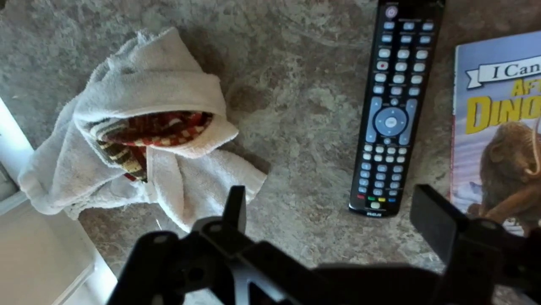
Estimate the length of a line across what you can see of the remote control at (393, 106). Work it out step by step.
Physical span: about 4.6 cm
Opposite edges: (364, 102), (420, 110)
Apparent span = sqrt((420 - 364)^2 + (110 - 102)^2) = 57 px
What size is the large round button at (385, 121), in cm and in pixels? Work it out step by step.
Physical span: about 2.6 cm
Opposite edges: (374, 121), (406, 121)
Apparent span = 406 - 374 = 32 px
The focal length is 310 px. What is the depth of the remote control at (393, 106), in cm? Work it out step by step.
Distance from the camera = focal length * physical span / apparent span = 310 * 4.6 / 57 = 25.0 cm
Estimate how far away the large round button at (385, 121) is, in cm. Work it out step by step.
Distance from the camera = focal length * physical span / apparent span = 310 * 2.6 / 32 = 25.2 cm
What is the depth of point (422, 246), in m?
0.338
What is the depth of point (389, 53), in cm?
24.0
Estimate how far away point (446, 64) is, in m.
0.260
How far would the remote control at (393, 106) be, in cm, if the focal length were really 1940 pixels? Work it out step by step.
Distance from the camera = focal length * physical span / apparent span = 1940 * 4.6 / 57 = 156.6 cm
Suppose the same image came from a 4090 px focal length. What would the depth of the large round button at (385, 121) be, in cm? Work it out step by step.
Distance from the camera = focal length * physical span / apparent span = 4090 * 2.6 / 32 = 332.3 cm
